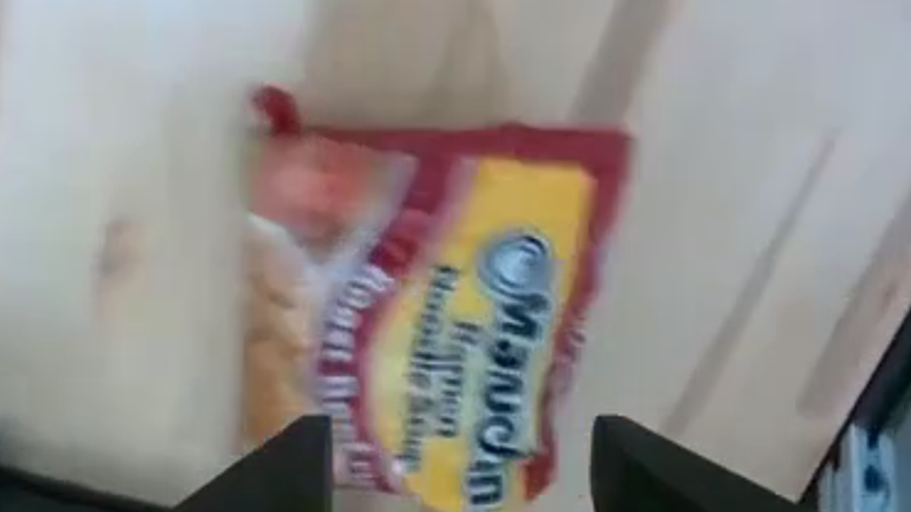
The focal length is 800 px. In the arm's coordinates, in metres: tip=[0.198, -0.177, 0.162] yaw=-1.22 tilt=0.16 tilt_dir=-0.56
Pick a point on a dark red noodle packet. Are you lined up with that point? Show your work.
Dark red noodle packet: pixel (432, 308)
Going straight down, the gripper lands at: (371, 272)
Gap right in the image ≈ 0.016 m
Gap up in the image ≈ -0.010 m
Image right, in the arm's axes = (cos(yaw), sin(yaw)) = (cos(-1.22), sin(-1.22)) = (0.344, -0.939)
Image up, in the arm's axes = (-sin(yaw), cos(yaw)) = (0.939, 0.344)
Move = gap right × image right + gap up × image up = 0.016 × (0.344, -0.939) + (-0.010) × (0.939, 0.344) = (-0.004, -0.018) m
Goal = tip + move = (0.198, -0.177) + (-0.004, -0.018) = (0.194, -0.195) m
Distance to move = √((-0.004)² + (-0.018)²) = 0.018 m
Lined up (within 0.02 m)? 0.018 < 0.02, so yes
